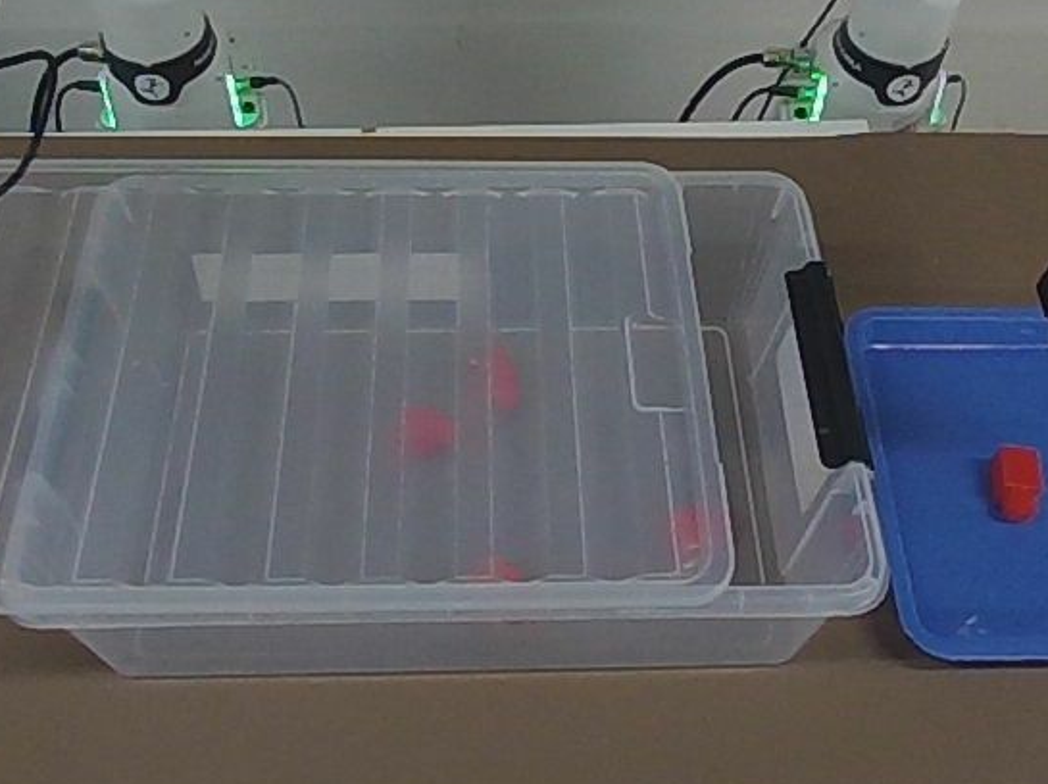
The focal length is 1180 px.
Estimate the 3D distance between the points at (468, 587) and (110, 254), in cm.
39.9
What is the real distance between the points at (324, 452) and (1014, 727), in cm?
55.4
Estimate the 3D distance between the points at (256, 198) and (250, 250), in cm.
5.0
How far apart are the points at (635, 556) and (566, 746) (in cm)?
19.4
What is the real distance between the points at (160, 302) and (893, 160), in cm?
76.1
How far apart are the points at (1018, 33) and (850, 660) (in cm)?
140.3
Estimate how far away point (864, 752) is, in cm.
87.8
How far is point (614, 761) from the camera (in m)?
0.872
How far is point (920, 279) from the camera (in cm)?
113.7
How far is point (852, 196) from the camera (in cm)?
120.5
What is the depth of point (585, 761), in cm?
87.1
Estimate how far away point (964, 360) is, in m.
1.077
